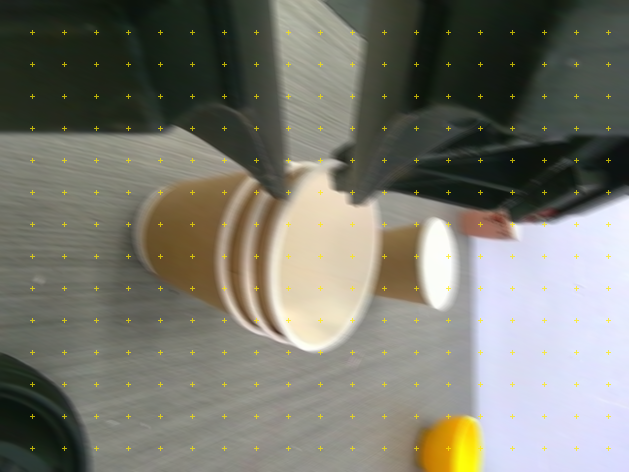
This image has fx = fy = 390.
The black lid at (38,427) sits 5.3 inches from the camera.
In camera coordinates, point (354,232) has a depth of 8.3 inches.
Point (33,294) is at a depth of 7.5 inches.
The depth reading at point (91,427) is 8.2 inches.
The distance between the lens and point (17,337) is 7.3 inches.
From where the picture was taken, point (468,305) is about 28.2 inches away.
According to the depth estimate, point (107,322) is 8.6 inches from the camera.
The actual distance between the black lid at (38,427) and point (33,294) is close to 3.2 inches.
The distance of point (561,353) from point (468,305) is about 7.8 inches.
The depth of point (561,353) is 28.2 inches.
